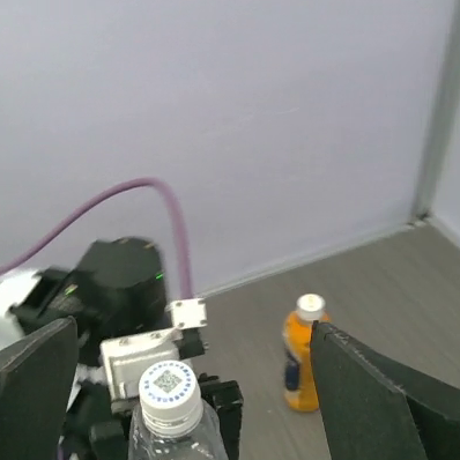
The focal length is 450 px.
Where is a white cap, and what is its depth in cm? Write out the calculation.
Position in the image: (170, 398)
Opposite edges: (163, 361), (178, 436)
Size in pixels = sqrt((178 - 163)**2 + (436 - 361)**2) = 76 px
Physical size ~ 3.7 cm
Distance from the camera = focal length * physical size / size in pixels = 450 * 3.7 / 76 = 21.9 cm
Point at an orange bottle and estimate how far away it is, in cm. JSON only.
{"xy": [302, 395], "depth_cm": 65.6}
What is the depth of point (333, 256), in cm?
90.9
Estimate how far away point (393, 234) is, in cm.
93.0
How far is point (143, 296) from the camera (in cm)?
33.9
